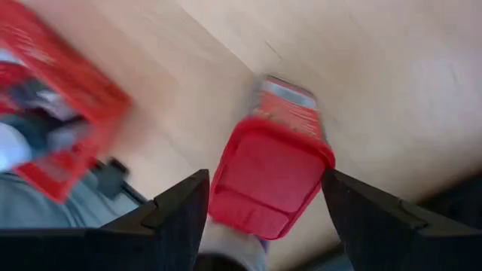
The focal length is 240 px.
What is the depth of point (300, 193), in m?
0.11
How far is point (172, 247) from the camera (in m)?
0.07
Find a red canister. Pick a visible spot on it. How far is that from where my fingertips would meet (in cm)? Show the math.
Where the fingertips would meet: at (265, 178), depth ≈ 10.9 cm
Red canister: at (272, 177), depth ≈ 10.7 cm
Forward = object depth - fingertip depth = 10.7 - 10.9 = -0.2 cm
Right of the fingertips ≈ 0.3 cm
Down from the fingertips ≈ -0.1 cm
Distance = √(forward² + right² + down²) = √((-0.2)² + 0.3² + (-0.1)²) = 0.4 cm
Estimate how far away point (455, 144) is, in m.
0.15
